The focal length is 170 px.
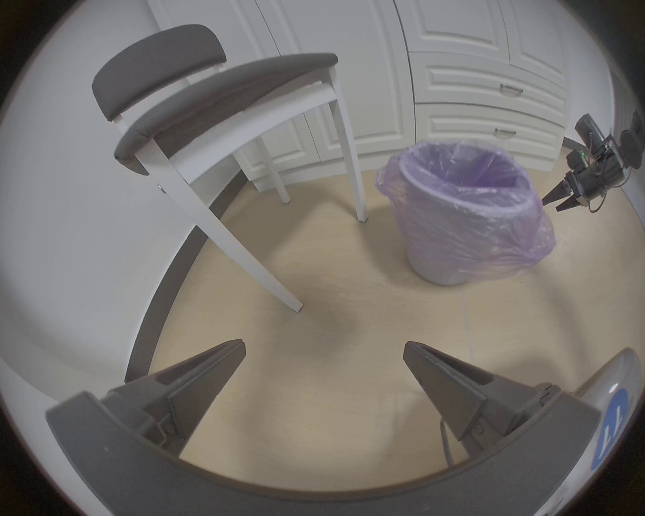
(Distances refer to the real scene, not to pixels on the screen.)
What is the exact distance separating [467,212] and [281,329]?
1.406 feet

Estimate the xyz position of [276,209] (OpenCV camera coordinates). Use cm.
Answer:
(-19.5, -21.3, 73.1)

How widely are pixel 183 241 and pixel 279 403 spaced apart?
771mm

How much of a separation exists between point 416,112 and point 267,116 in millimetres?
588

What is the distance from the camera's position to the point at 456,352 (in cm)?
25.9

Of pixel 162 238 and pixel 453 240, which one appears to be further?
pixel 162 238

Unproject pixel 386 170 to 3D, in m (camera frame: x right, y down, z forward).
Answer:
(0.118, -0.161, 0.286)

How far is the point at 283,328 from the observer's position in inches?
16.04

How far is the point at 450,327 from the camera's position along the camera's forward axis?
29.0 centimetres

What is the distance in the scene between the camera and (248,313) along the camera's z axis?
0.46m

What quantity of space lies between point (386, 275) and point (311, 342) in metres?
0.23

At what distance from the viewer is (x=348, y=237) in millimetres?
514

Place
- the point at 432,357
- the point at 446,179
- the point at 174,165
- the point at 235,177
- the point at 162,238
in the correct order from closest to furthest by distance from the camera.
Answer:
the point at 432,357
the point at 174,165
the point at 446,179
the point at 162,238
the point at 235,177

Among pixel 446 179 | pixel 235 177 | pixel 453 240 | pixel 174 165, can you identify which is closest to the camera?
pixel 174 165

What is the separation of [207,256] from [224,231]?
62.9 centimetres

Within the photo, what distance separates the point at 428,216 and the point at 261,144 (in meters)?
0.59

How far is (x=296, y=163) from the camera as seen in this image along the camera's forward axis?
2.362ft

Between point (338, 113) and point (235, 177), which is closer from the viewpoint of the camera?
point (338, 113)

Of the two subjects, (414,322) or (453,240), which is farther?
(414,322)

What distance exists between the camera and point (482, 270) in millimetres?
195

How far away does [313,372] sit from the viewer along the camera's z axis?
1.072ft

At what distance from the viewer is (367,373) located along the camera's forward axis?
29.5cm

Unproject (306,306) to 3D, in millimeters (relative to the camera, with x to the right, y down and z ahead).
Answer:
(-38, 119, 425)
